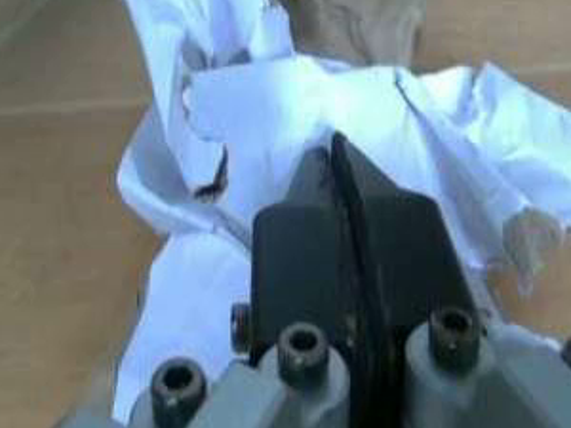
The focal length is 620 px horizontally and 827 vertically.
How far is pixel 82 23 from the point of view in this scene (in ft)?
0.64

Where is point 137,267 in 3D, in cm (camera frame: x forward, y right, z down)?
(16.5, -3.9, 1.1)

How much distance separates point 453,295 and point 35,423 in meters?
0.10

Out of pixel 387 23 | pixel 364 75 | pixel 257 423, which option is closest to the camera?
pixel 257 423

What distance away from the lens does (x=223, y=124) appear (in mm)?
147

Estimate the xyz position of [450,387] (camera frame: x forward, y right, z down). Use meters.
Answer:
(0.092, 0.024, 0.019)

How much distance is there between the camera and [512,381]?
8.2 centimetres

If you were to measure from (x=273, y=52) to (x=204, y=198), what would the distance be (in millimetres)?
32

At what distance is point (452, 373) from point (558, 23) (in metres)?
0.13

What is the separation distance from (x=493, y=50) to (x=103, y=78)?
119 mm

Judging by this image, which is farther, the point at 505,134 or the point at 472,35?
the point at 472,35

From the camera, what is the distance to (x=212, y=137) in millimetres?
149

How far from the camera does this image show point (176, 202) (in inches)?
5.97

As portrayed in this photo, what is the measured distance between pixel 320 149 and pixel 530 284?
0.06 m

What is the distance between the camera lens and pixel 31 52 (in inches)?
7.60

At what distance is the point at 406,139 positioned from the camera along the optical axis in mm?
147

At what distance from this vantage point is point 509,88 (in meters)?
0.15

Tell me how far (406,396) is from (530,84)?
11.2 cm

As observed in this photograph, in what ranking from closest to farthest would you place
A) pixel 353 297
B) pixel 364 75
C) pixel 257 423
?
pixel 257 423 → pixel 353 297 → pixel 364 75

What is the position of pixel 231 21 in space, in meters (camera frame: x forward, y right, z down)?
(0.160, -0.014, -0.038)

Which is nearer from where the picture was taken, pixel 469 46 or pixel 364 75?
pixel 364 75

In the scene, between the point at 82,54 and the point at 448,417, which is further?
the point at 82,54

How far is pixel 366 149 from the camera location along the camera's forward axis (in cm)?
14.6
